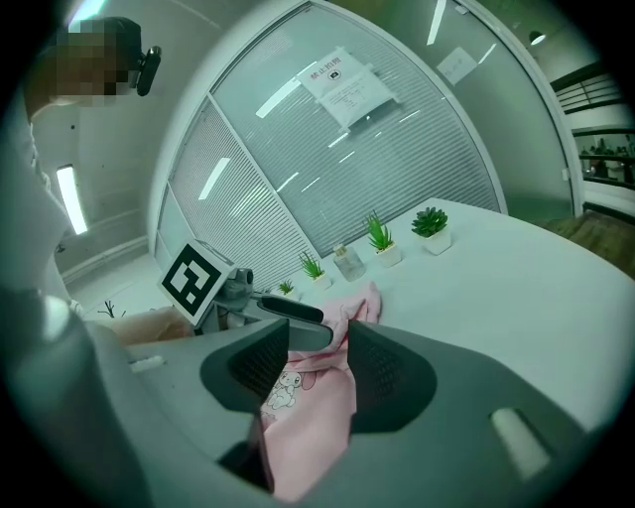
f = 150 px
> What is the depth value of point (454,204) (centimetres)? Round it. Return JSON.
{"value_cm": 36}
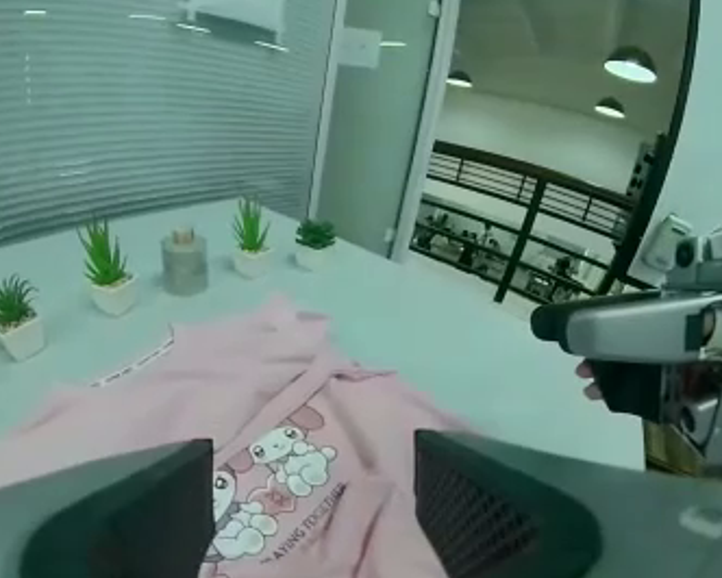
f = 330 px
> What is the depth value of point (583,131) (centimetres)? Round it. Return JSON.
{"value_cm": 460}
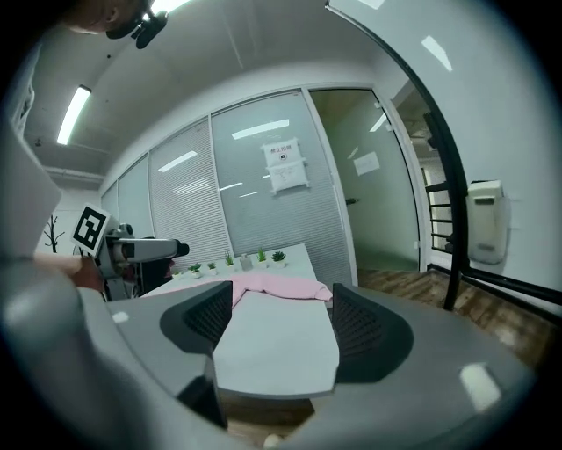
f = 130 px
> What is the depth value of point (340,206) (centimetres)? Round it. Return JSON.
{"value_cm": 114}
